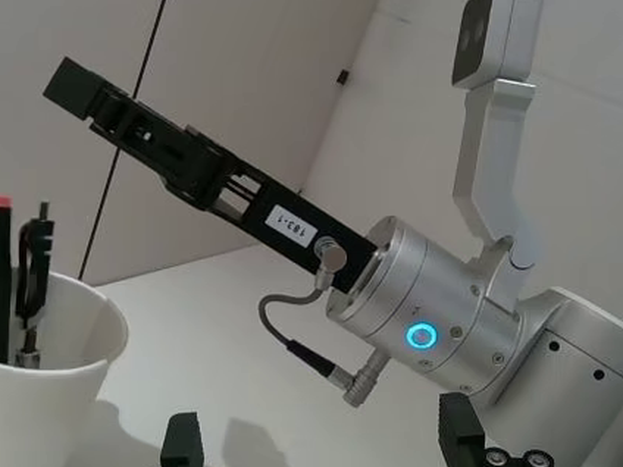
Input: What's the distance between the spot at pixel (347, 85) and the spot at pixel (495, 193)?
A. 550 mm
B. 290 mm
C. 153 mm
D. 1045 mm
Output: A. 550 mm
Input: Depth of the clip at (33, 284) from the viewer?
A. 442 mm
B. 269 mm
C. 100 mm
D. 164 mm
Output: B. 269 mm
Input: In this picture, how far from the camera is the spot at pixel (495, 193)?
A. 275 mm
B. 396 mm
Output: A. 275 mm
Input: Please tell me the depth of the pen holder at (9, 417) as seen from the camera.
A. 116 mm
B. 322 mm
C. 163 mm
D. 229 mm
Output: D. 229 mm
